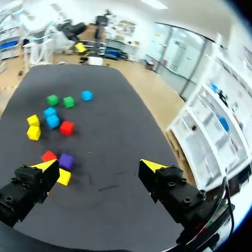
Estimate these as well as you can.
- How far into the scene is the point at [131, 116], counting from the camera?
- 47.8 cm
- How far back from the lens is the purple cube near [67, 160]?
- 23.2 cm
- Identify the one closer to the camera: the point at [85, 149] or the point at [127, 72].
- the point at [85, 149]
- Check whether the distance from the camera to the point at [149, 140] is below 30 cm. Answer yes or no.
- no
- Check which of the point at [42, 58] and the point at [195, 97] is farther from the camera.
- the point at [42, 58]
